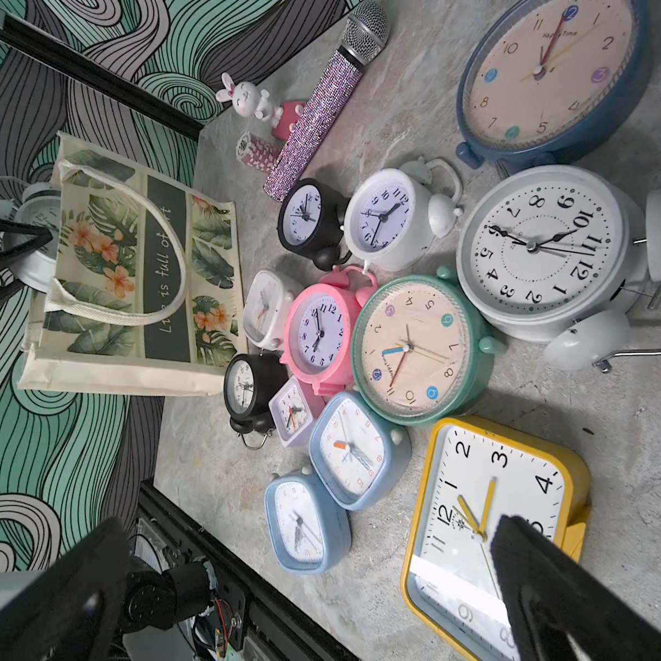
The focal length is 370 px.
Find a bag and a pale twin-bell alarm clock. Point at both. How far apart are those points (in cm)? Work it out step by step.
Bag: pixel (130, 326), depth ≈ 46.3 cm
Pale twin-bell alarm clock: pixel (395, 216), depth ≈ 36.0 cm
Offset across the image ≈ 32.0 cm
Depth offset = 46.3 − 36.0 = 10.3 cm
Total distance = √(offset across the image² + depth offset²) = √(32.0² + 10.3²) = 33.6 cm
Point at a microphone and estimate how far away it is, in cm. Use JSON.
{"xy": [366, 35], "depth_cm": 42.5}
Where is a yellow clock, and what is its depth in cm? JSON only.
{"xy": [494, 471], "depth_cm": 27.4}
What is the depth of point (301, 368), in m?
0.423
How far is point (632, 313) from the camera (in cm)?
25.1
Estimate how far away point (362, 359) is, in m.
0.372
